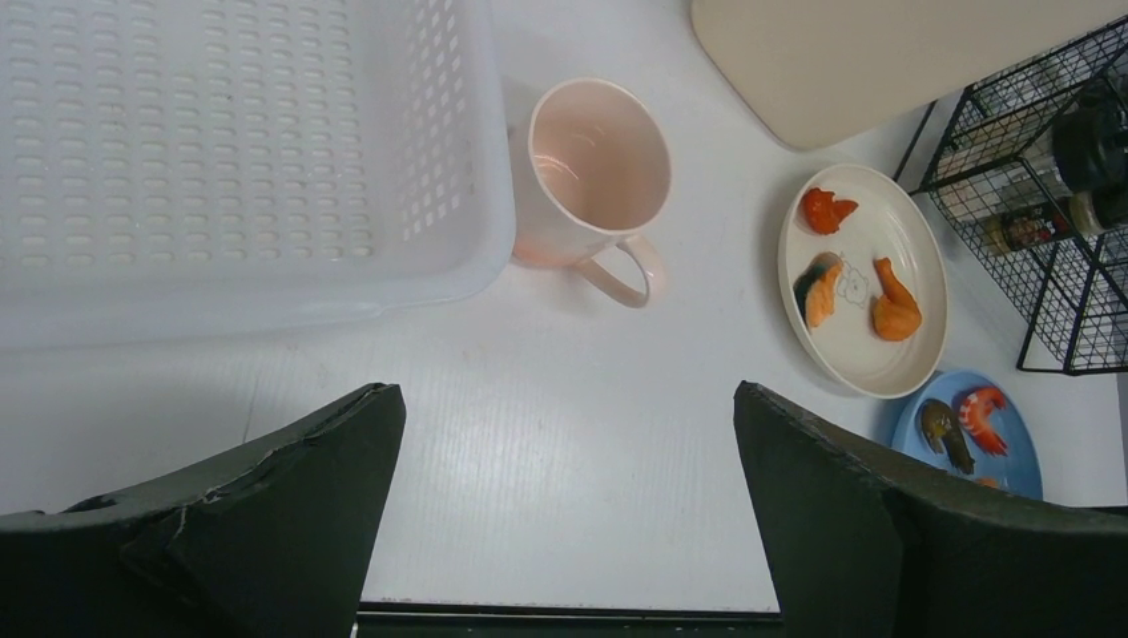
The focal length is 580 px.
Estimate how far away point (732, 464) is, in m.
0.41
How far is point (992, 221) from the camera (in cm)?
50.9
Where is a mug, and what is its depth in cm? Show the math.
Location: (589, 156)
Opposite edges: (590, 79), (590, 282)
Span in pixels = 282 - 79 = 203 px
True span: about 11.6 cm
Distance from the camera = focal length * true span / span in pixels = 580 * 11.6 / 203 = 33.1 cm
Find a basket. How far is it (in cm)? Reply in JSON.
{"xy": [256, 185], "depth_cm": 30.4}
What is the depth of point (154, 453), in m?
0.27
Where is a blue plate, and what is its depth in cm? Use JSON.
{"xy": [1012, 468], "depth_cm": 53.7}
